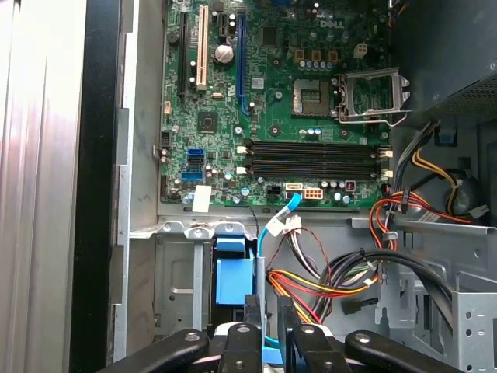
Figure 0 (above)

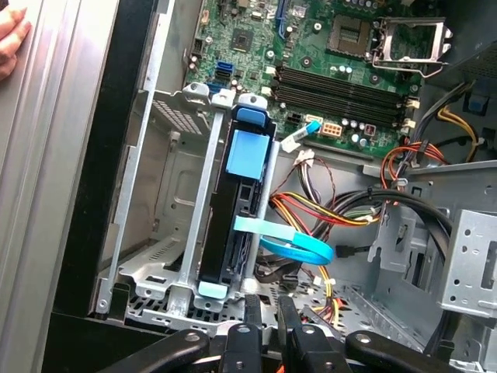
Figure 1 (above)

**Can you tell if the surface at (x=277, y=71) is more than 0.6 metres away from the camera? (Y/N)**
N

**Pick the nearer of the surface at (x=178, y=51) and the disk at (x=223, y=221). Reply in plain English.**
The disk at (x=223, y=221) is the nearer one.

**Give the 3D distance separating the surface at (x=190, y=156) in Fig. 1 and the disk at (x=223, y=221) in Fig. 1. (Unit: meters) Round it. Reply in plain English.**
Close to 0.16 metres.

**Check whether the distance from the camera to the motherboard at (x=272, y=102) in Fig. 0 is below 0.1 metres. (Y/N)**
N

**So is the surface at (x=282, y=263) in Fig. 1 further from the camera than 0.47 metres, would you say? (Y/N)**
N

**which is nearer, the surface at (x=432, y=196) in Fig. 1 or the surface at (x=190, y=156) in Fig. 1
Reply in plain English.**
It's the surface at (x=432, y=196) in Fig. 1.

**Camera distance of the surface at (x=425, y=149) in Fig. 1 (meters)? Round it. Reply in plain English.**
I'd say 0.29 metres.

